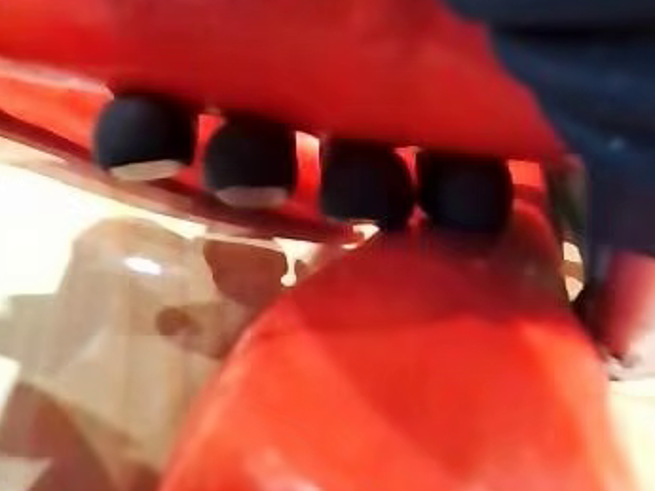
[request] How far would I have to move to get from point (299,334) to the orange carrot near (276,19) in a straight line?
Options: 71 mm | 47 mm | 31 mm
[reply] 47 mm
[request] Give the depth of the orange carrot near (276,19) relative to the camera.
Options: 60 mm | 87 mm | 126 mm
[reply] 87 mm
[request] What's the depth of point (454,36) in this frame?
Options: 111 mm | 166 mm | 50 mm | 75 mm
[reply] 75 mm
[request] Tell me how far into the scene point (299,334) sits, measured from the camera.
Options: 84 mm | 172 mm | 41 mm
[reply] 84 mm
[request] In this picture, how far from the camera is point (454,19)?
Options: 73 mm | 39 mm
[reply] 73 mm
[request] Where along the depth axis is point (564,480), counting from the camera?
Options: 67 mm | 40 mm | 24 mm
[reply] 67 mm
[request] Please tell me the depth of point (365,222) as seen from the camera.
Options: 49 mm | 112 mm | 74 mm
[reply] 112 mm
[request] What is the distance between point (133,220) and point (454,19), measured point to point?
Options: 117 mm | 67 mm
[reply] 117 mm
